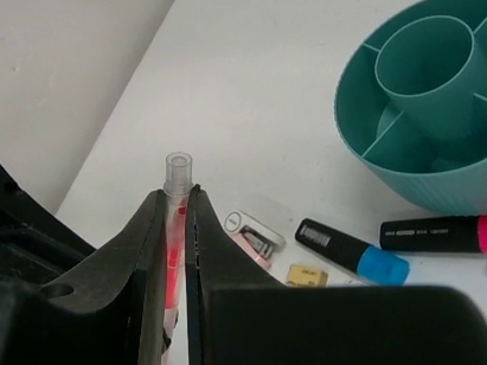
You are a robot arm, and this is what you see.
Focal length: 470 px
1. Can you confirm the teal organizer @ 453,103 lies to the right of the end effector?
Yes.
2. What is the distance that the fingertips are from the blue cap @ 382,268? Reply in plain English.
The gap is 26.1 cm.
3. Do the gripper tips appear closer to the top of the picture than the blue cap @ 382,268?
Yes.
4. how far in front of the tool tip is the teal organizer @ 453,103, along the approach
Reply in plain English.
Around 11.9 cm to go.
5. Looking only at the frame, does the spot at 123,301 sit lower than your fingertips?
Yes.
